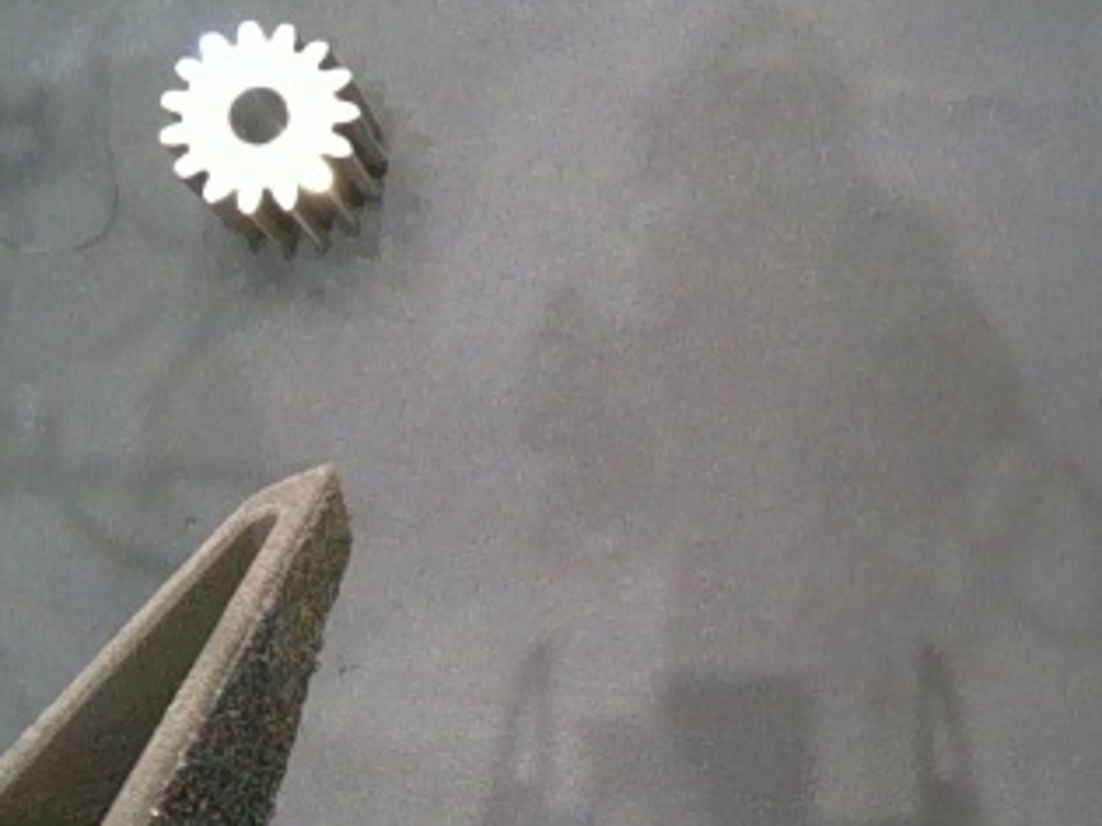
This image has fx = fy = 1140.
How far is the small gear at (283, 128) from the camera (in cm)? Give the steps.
Actual size ~ 4.7 cm
Edges: (210, 202), (344, 68)
Size in pixels = sqrt((344 - 210)**2 + (202 - 68)**2) = 190 px
Distance = focal length * actual size / size in pixels = 1140 * 4.7 / 190 = 28.2 cm
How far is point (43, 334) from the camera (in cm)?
30.9
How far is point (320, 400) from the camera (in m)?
0.308
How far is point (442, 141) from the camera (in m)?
0.315
